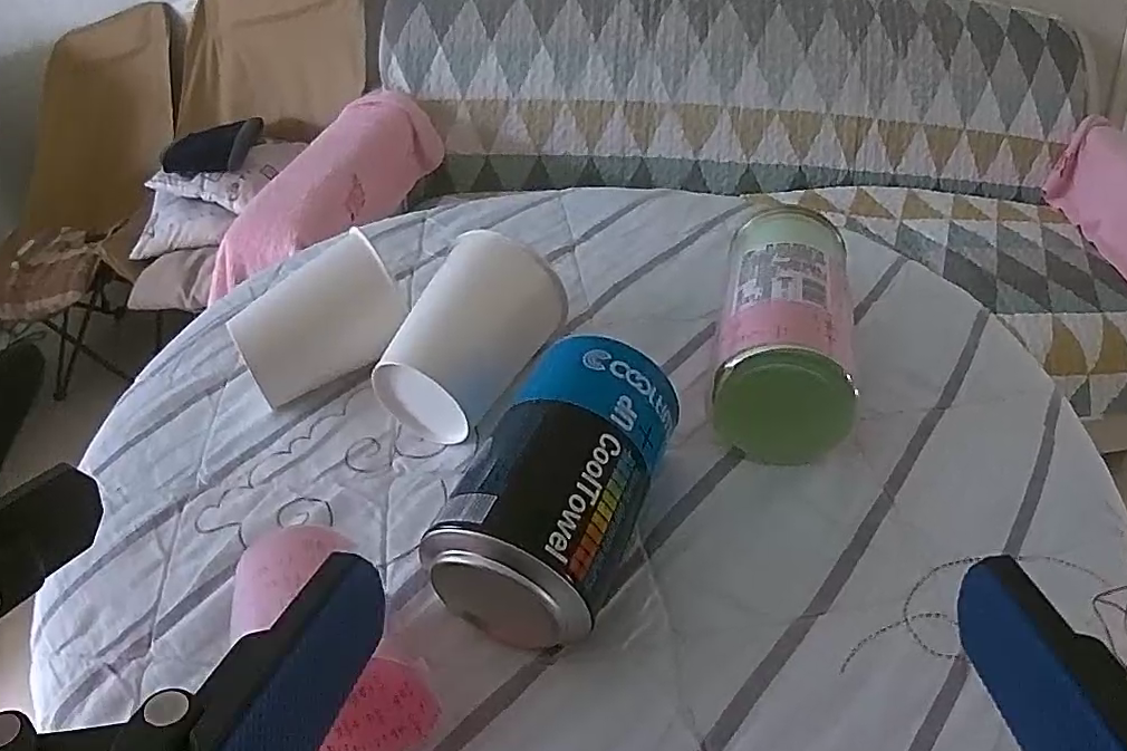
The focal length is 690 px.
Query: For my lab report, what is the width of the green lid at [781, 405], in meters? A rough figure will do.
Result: 0.06 meters.
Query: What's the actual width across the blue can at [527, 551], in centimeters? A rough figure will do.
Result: 6 centimeters.
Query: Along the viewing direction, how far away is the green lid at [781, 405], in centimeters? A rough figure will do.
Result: 29 centimeters.
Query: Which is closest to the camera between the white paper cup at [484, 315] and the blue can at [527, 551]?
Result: The blue can.
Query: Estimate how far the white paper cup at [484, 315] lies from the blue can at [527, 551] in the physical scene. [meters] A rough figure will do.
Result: 0.14 meters.
